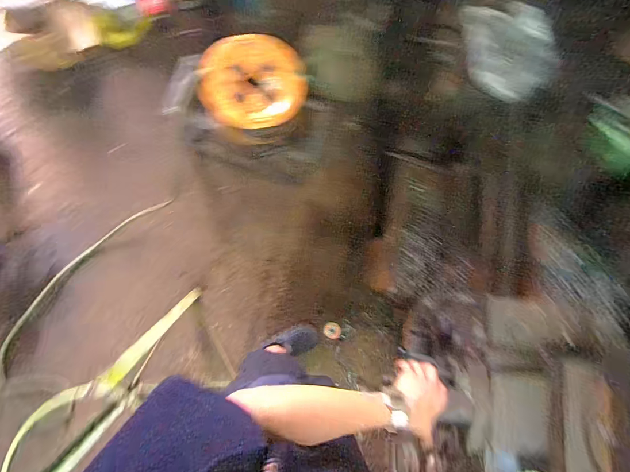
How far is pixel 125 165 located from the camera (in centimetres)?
141.7

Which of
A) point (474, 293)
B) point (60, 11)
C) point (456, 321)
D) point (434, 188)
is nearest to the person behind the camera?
point (456, 321)

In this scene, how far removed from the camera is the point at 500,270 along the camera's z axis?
939 mm

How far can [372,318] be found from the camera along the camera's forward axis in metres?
1.421

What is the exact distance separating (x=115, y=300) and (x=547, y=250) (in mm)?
1508

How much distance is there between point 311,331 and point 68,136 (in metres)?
1.310

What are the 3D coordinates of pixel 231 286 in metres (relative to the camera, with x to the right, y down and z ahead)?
(-0.380, 0.231, 1.493)

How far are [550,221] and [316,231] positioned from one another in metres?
0.862

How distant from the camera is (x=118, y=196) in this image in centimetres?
142.3

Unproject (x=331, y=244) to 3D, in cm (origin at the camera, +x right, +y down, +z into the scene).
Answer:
(7.3, 4.0, 146.8)

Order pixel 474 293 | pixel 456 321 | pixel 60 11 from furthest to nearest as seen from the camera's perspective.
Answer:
pixel 60 11
pixel 474 293
pixel 456 321

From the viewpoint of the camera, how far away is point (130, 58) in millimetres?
1389

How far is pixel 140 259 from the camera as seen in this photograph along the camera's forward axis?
138.4 cm

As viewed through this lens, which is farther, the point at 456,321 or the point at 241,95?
the point at 241,95

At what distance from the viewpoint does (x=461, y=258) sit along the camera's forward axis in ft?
3.439

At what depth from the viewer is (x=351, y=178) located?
4.651 feet

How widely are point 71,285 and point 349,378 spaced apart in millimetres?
1181

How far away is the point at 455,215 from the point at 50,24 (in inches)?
66.29

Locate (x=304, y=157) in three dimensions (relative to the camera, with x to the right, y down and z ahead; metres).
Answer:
(-0.044, -0.344, 1.431)

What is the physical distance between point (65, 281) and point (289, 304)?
2.893ft

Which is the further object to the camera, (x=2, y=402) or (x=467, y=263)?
(x=2, y=402)

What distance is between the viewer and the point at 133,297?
1373 millimetres

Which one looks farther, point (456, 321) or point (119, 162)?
point (119, 162)
